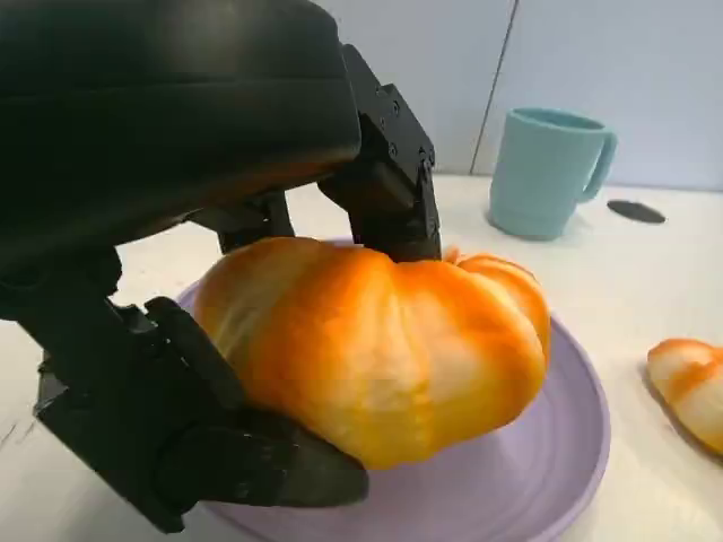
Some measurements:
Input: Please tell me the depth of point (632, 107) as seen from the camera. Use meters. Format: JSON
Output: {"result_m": 0.454}
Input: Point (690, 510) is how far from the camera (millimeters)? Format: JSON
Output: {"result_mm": 182}
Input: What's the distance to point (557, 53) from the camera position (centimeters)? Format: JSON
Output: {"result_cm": 41.8}
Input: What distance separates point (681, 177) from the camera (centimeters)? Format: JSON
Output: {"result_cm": 51.4}
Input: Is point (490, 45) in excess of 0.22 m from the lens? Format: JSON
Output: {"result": true}
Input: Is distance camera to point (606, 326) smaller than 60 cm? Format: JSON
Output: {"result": true}
